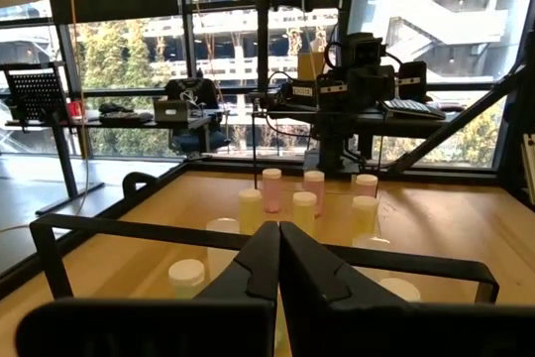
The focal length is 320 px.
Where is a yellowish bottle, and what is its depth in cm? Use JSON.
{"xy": [304, 198], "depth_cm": 36.9}
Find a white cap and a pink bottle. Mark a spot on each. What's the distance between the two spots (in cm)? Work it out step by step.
White cap: at (185, 272), depth ≈ 24.1 cm
Pink bottle: at (271, 174), depth ≈ 46.2 cm
Offset in the image plane ≈ 11.2 cm
Depth offset = 46.2 − 24.1 = 22.1 cm
Straight-line distance = √(offset in the image plane² + depth offset²) = √(11.2² + 22.1²) = 24.8 cm
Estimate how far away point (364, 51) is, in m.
0.572
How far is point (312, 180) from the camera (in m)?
0.444
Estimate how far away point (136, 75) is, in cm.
330.7
